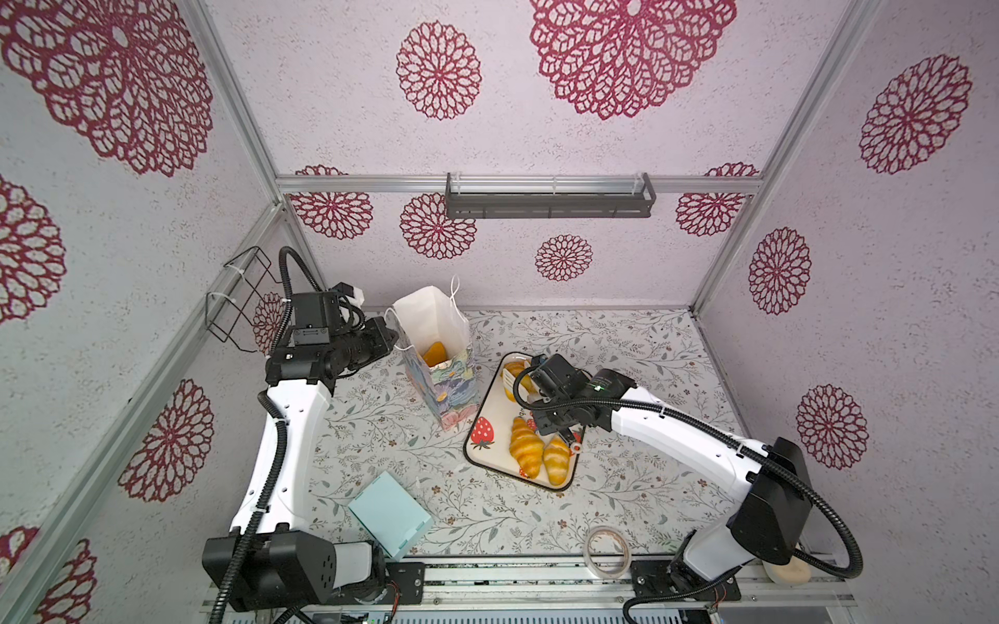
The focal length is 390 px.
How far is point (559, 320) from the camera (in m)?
1.22
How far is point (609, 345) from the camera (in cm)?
115.4
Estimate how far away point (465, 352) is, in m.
0.81
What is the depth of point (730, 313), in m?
1.13
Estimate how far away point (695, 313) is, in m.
1.28
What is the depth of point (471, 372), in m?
0.87
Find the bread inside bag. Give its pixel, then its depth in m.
(437, 352), 1.042 m
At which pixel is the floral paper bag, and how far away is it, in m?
(431, 325), 1.017 m
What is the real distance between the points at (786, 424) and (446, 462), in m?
0.81
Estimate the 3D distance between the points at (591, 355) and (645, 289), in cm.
31.7
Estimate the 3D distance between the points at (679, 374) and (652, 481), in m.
0.34
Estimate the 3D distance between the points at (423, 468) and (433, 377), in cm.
26.1
